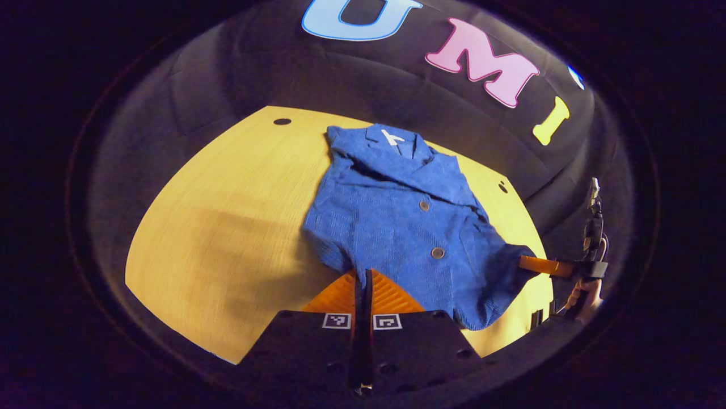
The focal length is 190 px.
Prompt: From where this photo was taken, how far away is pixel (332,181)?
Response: 292 mm.

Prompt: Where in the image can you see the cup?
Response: This photo doesn't show any cup.

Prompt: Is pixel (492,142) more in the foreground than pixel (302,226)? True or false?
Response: False.

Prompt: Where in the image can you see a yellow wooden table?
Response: (227,216)

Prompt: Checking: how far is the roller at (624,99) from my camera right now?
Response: This image doesn't seem to have a roller in it.

